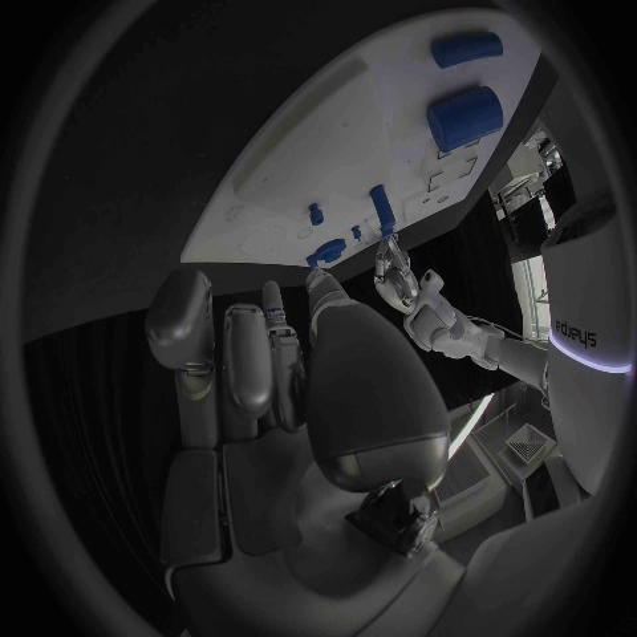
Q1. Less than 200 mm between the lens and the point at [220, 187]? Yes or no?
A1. yes

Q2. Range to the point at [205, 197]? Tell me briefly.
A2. Approximately 119 mm.

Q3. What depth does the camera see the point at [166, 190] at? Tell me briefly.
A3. I'd estimate 92 mm.

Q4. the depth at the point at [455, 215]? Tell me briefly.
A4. Depth: 402 mm.

